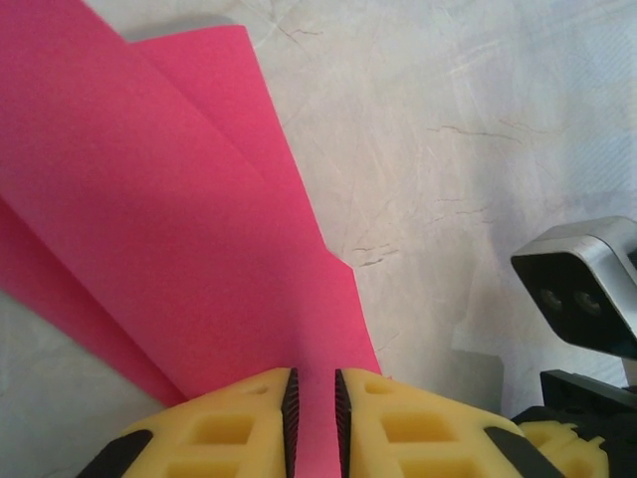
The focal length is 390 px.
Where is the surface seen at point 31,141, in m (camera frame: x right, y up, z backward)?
(-0.047, 0.016, -0.064)

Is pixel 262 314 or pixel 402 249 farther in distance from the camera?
pixel 402 249

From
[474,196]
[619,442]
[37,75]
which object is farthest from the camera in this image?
[474,196]

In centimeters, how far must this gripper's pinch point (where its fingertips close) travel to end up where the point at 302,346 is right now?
1.1

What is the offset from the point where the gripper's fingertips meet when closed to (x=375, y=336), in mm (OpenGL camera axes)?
(18, 6, -26)

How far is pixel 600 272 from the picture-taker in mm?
121

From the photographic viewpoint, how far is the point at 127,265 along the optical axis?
7.4 centimetres

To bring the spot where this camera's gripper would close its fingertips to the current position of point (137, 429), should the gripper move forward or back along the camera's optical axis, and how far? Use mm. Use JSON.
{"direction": "back", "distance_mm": 29}

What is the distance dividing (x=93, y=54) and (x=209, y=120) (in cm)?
2.4

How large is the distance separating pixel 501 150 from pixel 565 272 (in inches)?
2.48

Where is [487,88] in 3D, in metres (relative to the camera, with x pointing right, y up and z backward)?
(0.073, 0.064, -0.163)

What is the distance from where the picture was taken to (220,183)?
8.6 cm

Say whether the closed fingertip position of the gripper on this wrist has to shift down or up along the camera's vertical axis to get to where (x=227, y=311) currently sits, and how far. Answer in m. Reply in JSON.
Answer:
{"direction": "up", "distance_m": 0.019}

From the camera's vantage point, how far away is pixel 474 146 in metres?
0.16

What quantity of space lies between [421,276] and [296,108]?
0.230 feet

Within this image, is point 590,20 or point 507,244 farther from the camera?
point 590,20

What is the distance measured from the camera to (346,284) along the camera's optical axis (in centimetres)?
11.0

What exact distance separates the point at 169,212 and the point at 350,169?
2.13 inches

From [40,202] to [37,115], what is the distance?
0.01 metres

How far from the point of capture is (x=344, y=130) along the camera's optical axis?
0.11 metres

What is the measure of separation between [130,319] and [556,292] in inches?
5.63

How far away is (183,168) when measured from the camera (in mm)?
81

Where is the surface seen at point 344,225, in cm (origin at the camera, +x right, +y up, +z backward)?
(0.9, 0.4, -11.1)

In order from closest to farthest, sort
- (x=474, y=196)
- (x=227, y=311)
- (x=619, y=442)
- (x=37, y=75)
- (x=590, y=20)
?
(x=37, y=75), (x=227, y=311), (x=619, y=442), (x=474, y=196), (x=590, y=20)

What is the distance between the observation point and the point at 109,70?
0.07 metres

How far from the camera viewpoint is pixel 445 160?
14.3 centimetres

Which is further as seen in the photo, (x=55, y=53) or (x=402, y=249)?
(x=402, y=249)
